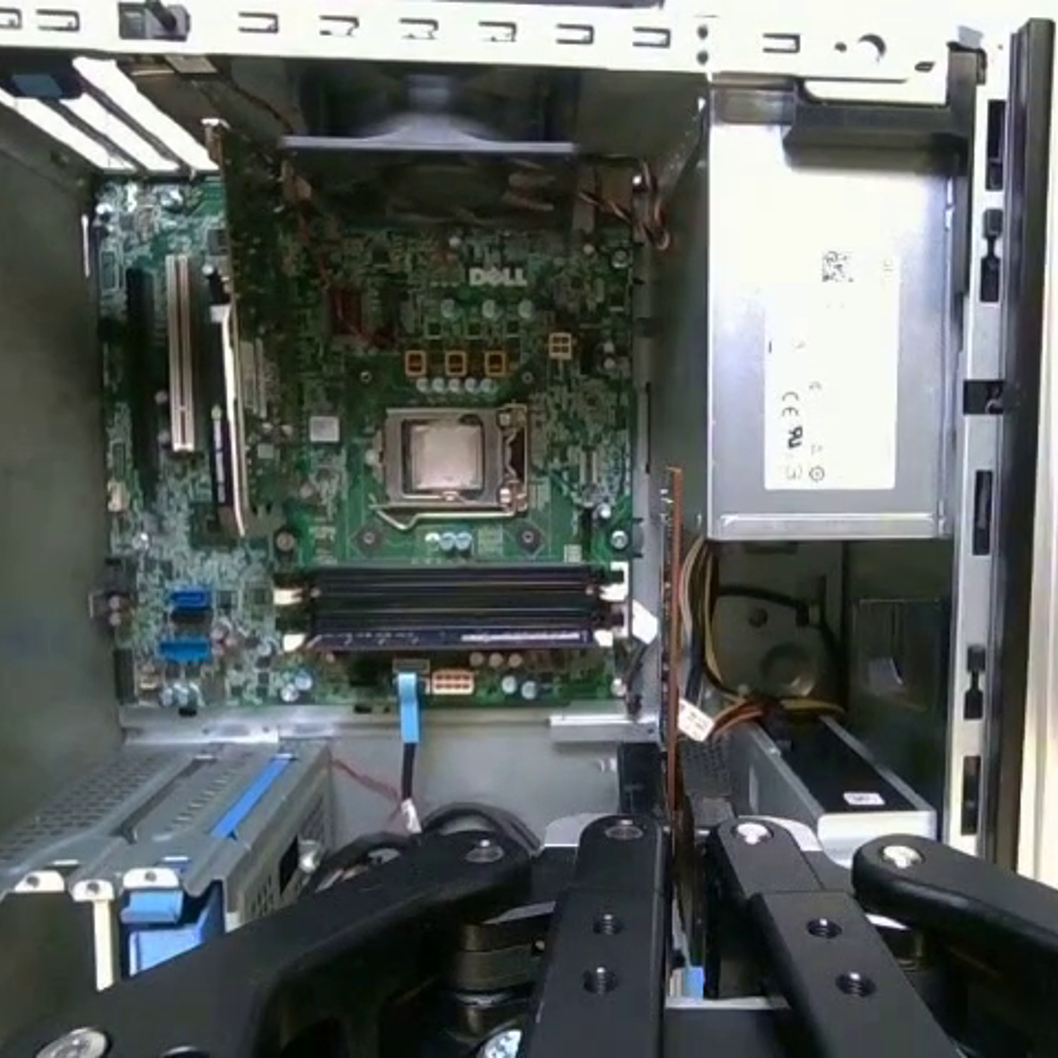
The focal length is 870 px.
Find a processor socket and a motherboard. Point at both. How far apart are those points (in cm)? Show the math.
Processor socket: pixel (452, 461), depth ~ 40.7 cm
Motherboard: pixel (369, 419), depth ~ 40.8 cm
Offset in the image plane ~ 4.4 cm
Depth offset = 40.8 - 40.7 = 0.1 cm
Total distance = sqrt(offset in the image plane**2 + depth offset**2) = sqrt(4.4**2 + 0.1**2) = 4.4 cm
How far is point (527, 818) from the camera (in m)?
0.447
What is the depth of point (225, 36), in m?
0.241
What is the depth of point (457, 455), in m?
0.407
